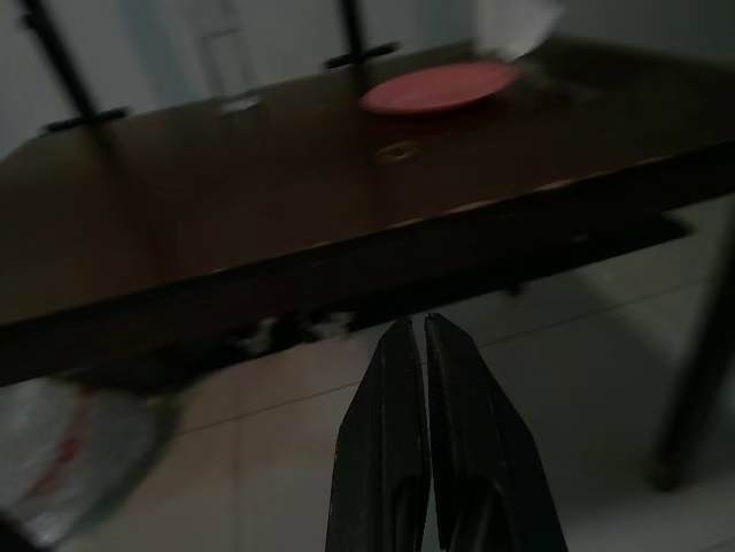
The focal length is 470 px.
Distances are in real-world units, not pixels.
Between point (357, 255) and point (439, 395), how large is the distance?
285 millimetres

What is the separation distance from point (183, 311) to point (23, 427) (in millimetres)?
844

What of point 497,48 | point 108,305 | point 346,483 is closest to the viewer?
point 346,483

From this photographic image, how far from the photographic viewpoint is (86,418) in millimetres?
1032

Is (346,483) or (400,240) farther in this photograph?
(400,240)

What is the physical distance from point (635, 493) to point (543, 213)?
0.704 meters

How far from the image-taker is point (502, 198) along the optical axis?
1.203 ft

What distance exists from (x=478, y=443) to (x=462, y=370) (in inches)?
0.60

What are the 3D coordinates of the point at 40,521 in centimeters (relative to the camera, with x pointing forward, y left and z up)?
(96.5, 66.4, -51.2)

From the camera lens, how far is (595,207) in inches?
15.53

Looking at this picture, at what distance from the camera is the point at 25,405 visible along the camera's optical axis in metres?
0.962

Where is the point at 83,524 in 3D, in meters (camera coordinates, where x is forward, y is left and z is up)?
(0.994, 0.596, -0.537)

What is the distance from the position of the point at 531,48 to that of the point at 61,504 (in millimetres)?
1261

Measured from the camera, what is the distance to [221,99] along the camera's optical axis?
2.915ft

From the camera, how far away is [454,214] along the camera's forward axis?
1.189 ft

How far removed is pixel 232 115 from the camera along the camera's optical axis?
2.588 ft

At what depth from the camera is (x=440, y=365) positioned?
8.5 cm

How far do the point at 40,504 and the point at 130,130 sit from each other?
2.529 ft

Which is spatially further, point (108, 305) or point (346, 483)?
point (108, 305)

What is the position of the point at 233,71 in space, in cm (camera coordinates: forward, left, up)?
(83.1, 23.5, 34.8)

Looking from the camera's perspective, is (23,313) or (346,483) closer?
(346,483)

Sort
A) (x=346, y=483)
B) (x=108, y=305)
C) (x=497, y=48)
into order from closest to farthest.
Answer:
(x=346, y=483) < (x=108, y=305) < (x=497, y=48)

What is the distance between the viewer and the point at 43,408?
977 mm
